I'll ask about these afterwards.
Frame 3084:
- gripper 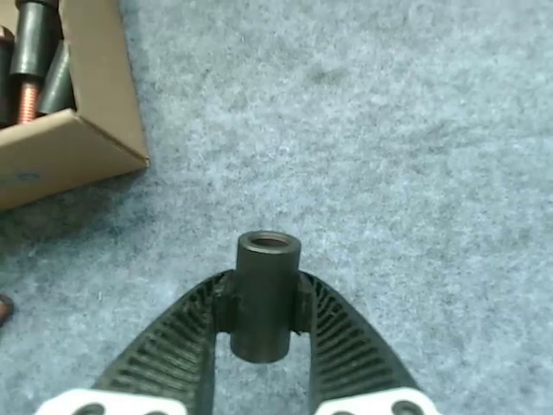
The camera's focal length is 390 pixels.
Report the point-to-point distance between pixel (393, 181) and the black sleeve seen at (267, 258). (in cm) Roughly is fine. 7
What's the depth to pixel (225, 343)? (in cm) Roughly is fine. 15
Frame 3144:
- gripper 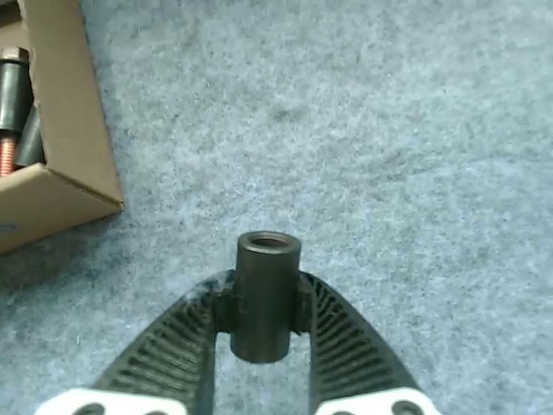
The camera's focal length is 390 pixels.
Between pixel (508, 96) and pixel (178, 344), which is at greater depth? pixel (508, 96)
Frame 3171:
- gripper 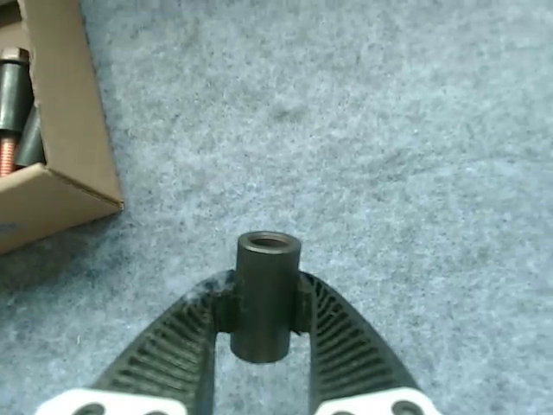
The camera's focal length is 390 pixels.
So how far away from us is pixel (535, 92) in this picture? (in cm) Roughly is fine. 17
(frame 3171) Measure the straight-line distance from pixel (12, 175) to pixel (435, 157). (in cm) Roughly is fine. 16
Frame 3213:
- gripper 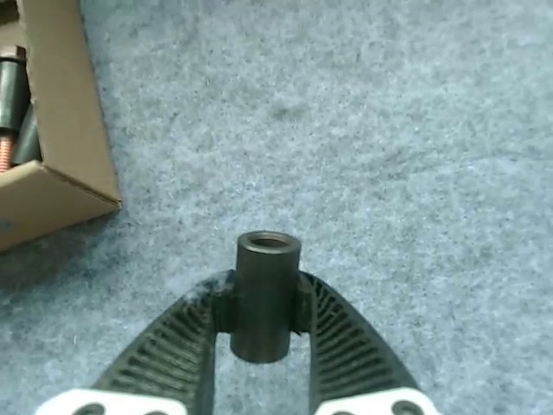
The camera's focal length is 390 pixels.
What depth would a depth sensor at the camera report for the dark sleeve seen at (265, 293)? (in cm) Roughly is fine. 11
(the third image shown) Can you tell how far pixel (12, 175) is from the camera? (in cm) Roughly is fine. 13
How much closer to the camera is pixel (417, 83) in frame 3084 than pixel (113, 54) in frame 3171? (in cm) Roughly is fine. 4
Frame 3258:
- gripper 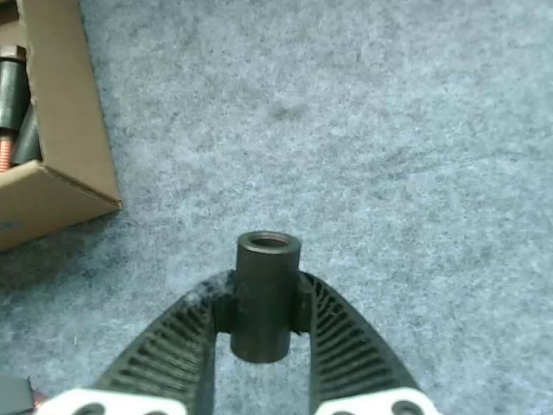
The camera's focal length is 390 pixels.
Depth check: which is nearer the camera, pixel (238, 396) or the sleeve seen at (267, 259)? sleeve seen at (267, 259)
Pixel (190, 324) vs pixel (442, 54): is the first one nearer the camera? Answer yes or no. Yes.
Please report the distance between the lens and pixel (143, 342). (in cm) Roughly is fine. 9
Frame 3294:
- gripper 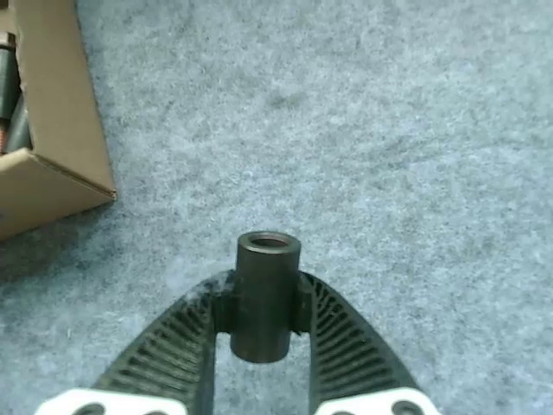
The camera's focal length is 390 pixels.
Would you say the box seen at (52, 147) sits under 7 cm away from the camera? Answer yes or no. No.
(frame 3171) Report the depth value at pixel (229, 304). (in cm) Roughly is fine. 11
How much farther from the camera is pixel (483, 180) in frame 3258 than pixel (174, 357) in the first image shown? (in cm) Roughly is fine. 8
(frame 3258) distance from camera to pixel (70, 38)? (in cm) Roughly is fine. 18
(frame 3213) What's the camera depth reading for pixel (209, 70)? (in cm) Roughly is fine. 19
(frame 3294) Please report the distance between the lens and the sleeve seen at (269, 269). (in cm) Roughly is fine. 11
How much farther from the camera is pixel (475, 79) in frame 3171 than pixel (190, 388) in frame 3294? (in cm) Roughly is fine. 10
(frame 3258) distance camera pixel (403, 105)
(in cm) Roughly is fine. 17
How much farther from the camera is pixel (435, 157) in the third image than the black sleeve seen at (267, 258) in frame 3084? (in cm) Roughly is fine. 6
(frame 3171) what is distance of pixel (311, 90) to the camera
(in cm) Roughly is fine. 18
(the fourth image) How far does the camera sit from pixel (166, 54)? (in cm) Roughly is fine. 20
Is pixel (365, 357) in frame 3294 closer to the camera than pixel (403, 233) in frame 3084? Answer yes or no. Yes.
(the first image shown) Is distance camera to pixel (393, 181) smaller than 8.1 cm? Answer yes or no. No.
